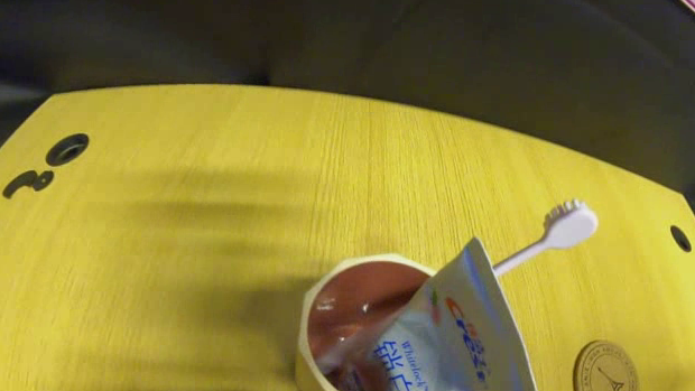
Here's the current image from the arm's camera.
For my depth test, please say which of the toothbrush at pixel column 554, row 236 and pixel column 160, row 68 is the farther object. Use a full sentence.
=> Ranking the toothbrush at pixel column 554, row 236 and pixel column 160, row 68 by depth, the farther comes out as pixel column 160, row 68.
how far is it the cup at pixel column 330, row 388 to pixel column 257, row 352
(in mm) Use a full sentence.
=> As the crow flies, the cup at pixel column 330, row 388 to pixel column 257, row 352 is 105 mm.
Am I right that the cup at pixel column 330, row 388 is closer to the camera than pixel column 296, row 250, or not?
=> yes
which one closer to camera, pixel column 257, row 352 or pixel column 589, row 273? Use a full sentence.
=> Between pixel column 257, row 352 and pixel column 589, row 273, the lens is nearest to pixel column 257, row 352.
